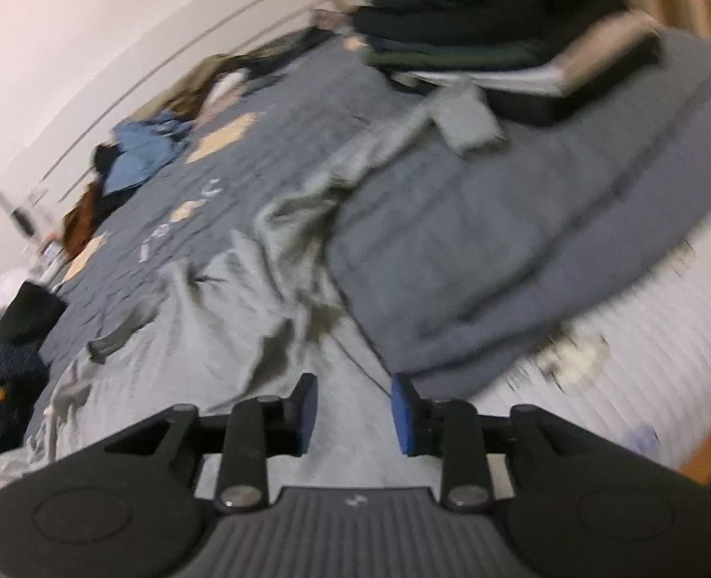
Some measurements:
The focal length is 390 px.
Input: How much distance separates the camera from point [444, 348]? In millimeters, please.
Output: ~240 millimeters
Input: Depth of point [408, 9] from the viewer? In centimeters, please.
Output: ~39 centimeters
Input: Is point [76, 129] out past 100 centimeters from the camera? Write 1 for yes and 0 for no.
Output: 1
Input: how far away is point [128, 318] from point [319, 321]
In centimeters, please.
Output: ~30 centimeters
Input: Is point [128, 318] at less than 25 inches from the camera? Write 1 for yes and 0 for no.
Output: 1
